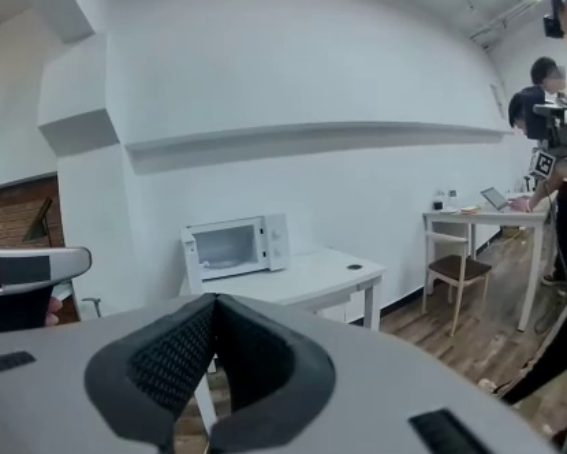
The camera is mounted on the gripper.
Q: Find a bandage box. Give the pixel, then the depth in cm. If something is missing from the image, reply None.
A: None
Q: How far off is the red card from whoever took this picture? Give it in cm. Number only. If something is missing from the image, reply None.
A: None
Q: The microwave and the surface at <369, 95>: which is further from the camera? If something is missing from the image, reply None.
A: surface at <369, 95>
